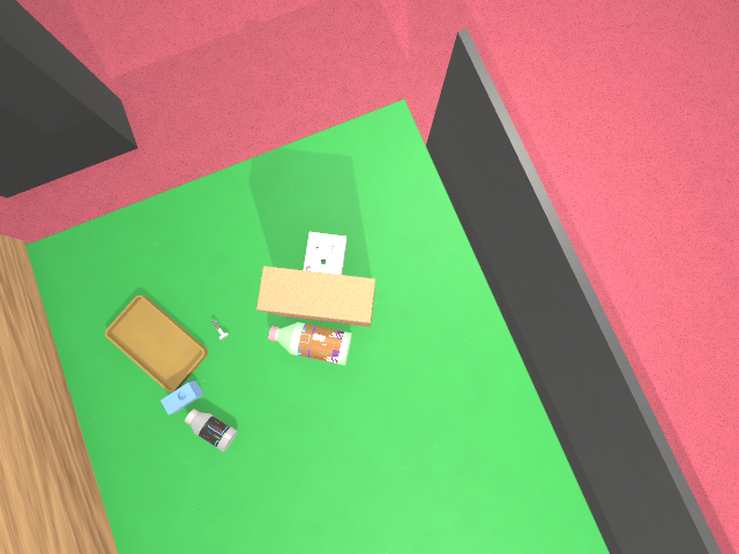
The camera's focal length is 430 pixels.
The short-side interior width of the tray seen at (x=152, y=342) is 4in.
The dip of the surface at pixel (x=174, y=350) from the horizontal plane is 0 deg.
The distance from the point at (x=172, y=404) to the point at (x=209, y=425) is 3in.
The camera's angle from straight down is 8 deg.
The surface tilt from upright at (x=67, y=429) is 0 deg.
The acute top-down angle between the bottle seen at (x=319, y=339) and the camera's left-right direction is 11 deg.
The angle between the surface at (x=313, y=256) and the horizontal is 1 deg.
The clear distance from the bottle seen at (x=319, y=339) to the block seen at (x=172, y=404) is 7in.
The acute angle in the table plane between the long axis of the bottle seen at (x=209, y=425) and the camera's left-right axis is 31 deg.
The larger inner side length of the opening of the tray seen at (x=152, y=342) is 7in.
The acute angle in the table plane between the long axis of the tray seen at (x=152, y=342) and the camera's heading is 48 deg.
